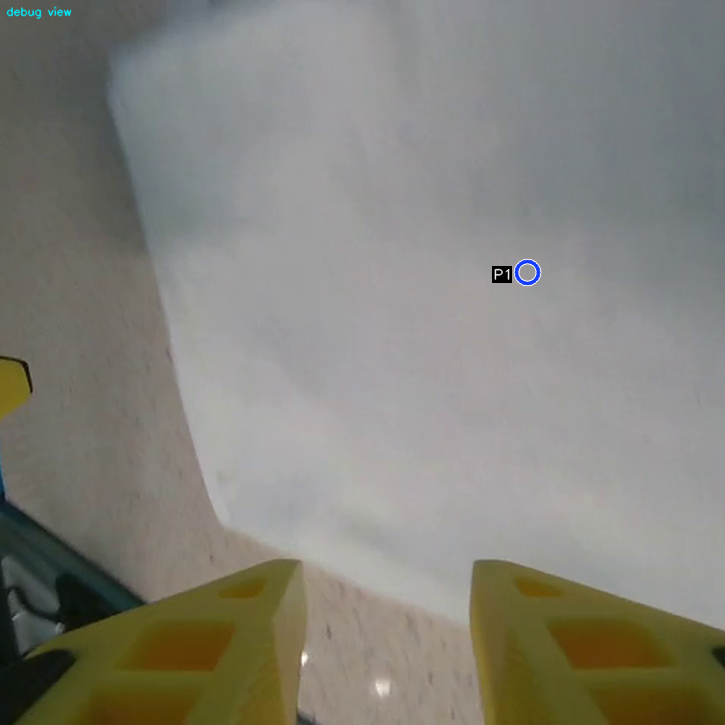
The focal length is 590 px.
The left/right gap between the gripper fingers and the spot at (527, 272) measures 0.044m right.
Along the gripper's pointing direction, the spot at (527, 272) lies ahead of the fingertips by 0.108m.
